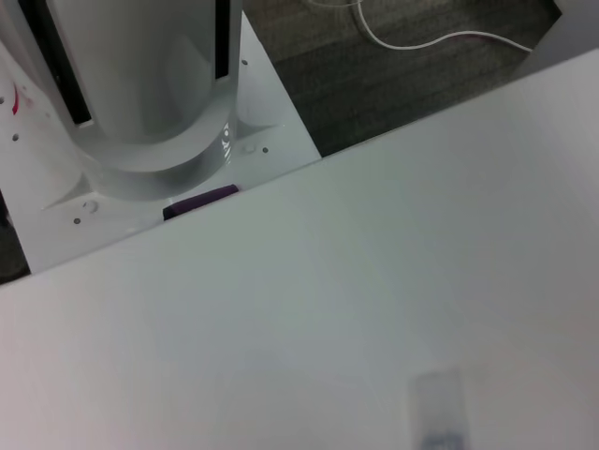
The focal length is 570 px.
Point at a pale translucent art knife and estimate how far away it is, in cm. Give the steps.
Position in the image: (439, 409)
Edge pixels: (410, 414), (464, 409)
Apparent size = √((464 - 410)² + (414 - 409)²) = 54 px
True size ≈ 1.9 cm
Distance from the camera = focal length · true size / apparent size = 570 · 1.9 / 54 = 20.1 cm
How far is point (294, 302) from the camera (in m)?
0.200
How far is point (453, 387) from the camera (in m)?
0.198
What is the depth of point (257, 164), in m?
0.783
